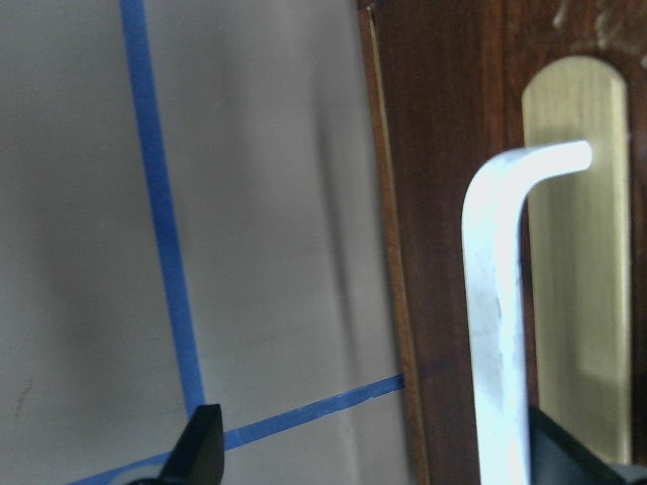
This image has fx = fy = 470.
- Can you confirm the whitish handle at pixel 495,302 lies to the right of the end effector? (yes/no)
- Yes
